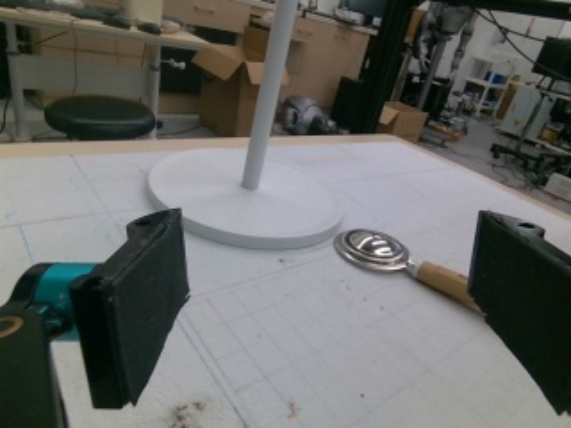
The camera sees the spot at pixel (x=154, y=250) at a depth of 8 centimeters.
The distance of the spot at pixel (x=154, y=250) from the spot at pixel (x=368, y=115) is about 157 centimeters.
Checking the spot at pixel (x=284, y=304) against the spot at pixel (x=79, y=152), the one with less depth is the spot at pixel (x=284, y=304).
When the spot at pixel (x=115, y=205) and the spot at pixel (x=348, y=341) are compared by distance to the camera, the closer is the spot at pixel (x=348, y=341).
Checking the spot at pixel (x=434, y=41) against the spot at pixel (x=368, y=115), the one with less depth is the spot at pixel (x=368, y=115).
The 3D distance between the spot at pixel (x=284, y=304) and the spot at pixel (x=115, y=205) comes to 18 centimeters.
